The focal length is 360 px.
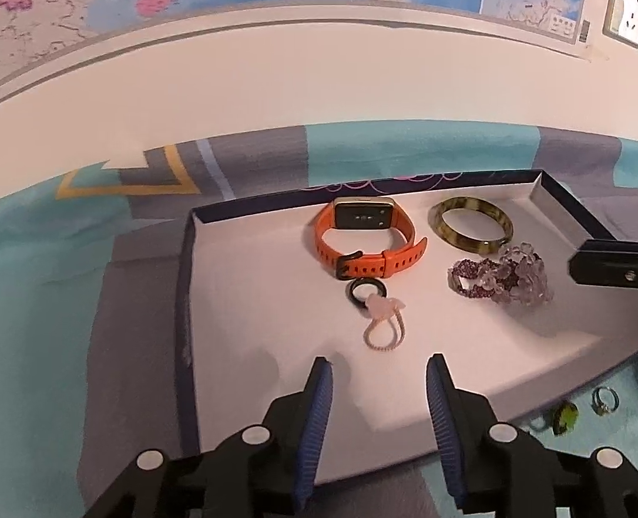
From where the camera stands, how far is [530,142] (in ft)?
1.076

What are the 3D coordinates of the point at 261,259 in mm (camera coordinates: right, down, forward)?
(-38, 0, 236)

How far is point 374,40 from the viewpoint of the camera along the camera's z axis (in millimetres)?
264

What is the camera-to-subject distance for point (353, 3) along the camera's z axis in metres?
0.240

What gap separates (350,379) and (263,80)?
9.47 inches

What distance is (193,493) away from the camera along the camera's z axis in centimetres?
6.6

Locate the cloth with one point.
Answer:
[52,366]

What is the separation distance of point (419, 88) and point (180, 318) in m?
0.276

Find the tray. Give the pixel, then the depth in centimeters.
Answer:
[269, 319], 20.0 centimeters

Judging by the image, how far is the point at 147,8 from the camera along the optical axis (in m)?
0.211

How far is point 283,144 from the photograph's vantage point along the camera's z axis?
295 mm

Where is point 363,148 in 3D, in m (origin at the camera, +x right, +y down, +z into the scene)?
(0.038, -0.098, 0.307)

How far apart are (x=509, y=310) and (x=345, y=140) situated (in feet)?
0.639

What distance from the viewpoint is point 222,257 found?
239mm

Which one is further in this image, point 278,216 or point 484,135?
point 484,135

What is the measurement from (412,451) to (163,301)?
0.167 m

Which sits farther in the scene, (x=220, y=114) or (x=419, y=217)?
(x=220, y=114)

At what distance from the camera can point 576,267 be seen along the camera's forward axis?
0.158 metres

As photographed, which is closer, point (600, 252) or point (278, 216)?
point (600, 252)
